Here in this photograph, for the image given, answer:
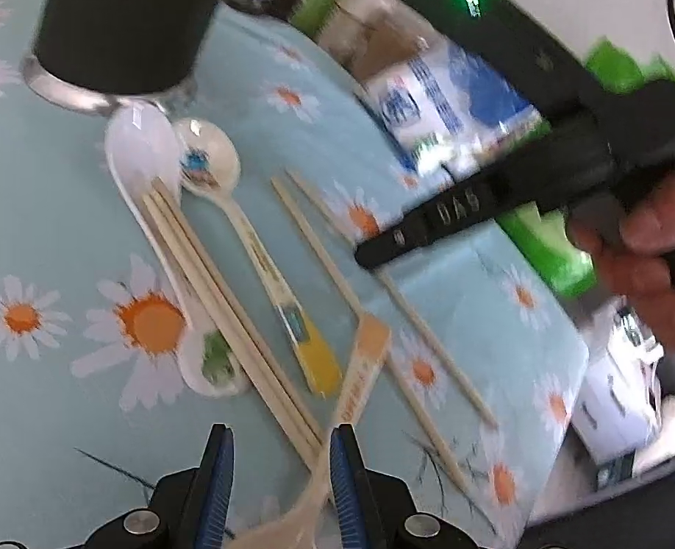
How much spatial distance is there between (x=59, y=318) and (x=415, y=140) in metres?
0.32

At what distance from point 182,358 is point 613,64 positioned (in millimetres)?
408

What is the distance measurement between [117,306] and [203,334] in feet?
0.12

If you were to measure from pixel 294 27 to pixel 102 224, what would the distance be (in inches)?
15.00

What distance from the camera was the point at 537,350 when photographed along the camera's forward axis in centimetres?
31.3

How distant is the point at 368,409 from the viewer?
195mm

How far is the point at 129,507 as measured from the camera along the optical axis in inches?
4.67

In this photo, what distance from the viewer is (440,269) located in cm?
29.9

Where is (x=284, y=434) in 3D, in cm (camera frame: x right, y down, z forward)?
(-2.0, 6.1, 16.6)

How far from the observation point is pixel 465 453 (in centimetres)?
21.1

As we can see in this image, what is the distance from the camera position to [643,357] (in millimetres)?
1680

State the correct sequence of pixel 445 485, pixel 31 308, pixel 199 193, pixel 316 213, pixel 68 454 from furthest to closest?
pixel 316 213, pixel 199 193, pixel 445 485, pixel 31 308, pixel 68 454

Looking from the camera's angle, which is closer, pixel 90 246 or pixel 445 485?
pixel 90 246

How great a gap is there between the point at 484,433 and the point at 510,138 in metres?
0.28

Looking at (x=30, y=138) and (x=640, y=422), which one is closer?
(x=30, y=138)

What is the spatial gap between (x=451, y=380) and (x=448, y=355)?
0.055 ft

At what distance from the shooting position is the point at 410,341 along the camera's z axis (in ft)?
0.79

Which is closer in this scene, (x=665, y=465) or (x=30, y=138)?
(x=30, y=138)

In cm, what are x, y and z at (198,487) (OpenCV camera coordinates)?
(-2.8, 4.3, 8.3)

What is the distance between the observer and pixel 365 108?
0.41m

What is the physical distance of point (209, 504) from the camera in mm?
79

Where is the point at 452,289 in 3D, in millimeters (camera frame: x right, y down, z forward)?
(76, 9, 294)

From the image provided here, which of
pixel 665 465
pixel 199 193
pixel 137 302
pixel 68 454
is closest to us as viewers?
pixel 68 454
